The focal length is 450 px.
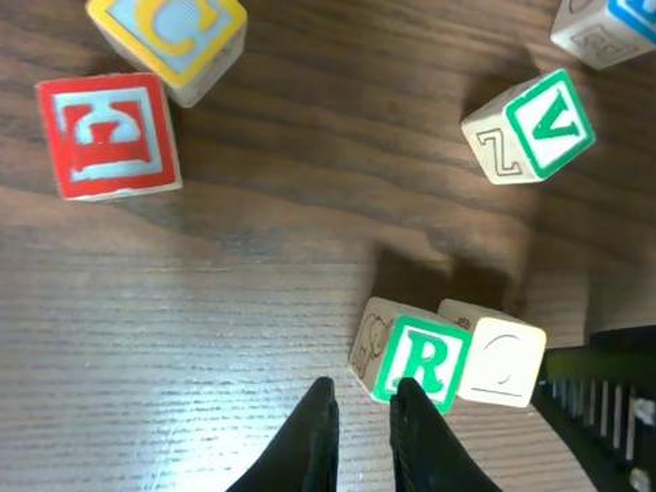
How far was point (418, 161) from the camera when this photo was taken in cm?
17.1

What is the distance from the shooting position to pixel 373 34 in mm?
163

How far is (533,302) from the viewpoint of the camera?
0.189 metres

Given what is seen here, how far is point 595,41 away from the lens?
16.7cm

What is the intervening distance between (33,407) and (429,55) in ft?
0.607

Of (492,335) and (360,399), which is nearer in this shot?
(492,335)

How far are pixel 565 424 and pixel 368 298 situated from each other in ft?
0.270

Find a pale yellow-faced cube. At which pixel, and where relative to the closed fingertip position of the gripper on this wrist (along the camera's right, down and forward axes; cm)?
(506, 361), offset (5.7, 0.7, 5.9)

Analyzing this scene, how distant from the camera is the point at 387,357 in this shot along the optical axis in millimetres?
144

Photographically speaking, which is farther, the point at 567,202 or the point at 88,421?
the point at 567,202

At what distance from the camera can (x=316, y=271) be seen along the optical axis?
0.166 m

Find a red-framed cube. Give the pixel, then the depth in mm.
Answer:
(111, 134), 120 mm

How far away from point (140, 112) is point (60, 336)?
0.262ft

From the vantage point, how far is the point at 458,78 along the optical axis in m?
0.171

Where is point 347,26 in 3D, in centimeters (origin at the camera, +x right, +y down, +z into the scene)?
(0.7, -7.9, 16.0)

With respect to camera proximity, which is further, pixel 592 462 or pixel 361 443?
pixel 361 443

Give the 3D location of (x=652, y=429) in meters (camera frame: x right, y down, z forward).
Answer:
(0.087, 0.049, 0.111)

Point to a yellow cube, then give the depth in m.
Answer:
(170, 33), 0.121 m

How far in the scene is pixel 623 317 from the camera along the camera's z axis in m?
0.201

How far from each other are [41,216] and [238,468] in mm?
110
